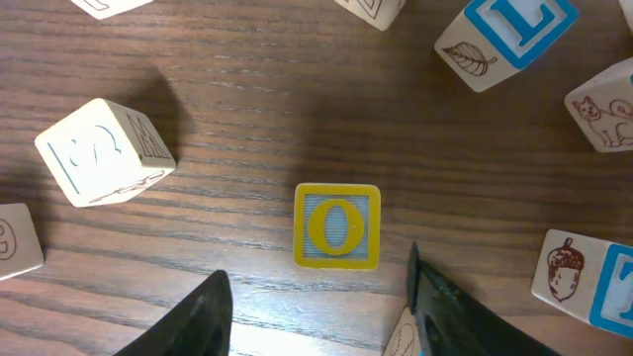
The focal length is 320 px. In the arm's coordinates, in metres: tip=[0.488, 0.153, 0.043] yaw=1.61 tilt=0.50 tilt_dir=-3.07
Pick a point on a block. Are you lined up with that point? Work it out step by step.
Block: pixel (102, 148)
Spot straight below the gripper: (315, 263)
Gap right in the picture ≈ -0.076 m
Gap up in the picture ≈ 0.045 m
Picture right, in the arm's axes = (cos(yaw), sin(yaw)) = (cos(1.61), sin(1.61)) = (-0.039, 0.999)
Picture up, in the arm's axes = (-sin(yaw), cos(yaw)) = (-0.999, -0.039)
Move = gap right * picture right + gap up * picture up = -0.076 * (-0.039, 0.999) + 0.045 * (-0.999, -0.039) = (-0.042, -0.078) m
Target = tip + move = (0.488, 0.153) + (-0.042, -0.078) = (0.446, 0.075) m
Length of the move = sqrt((-0.042)^2 + (-0.078)^2) = 0.089 m
Lined up (within 0.02 m)? 0.089 >= 0.02, so no
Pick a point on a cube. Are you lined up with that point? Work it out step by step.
Cube: pixel (21, 250)
Spot straight below the gripper: (315, 263)
Gap right in the picture ≈ -0.125 m
Gap up in the picture ≈ 0.005 m
Picture right, in the arm's axes = (cos(yaw), sin(yaw)) = (cos(1.61), sin(1.61)) = (-0.039, 0.999)
Picture up, in the arm's axes = (-sin(yaw), cos(yaw)) = (-0.999, -0.039)
Move = gap right * picture right + gap up * picture up = -0.125 * (-0.039, 0.999) + 0.005 * (-0.999, -0.039) = (0.000, -0.125) m
Target = tip + move = (0.488, 0.153) + (0.000, -0.125) = (0.488, 0.028) m
Length of the move = sqrt(0.000^2 + (-0.125)^2) = 0.125 m
Lined up (within 0.02 m)? 0.125 >= 0.02, so no
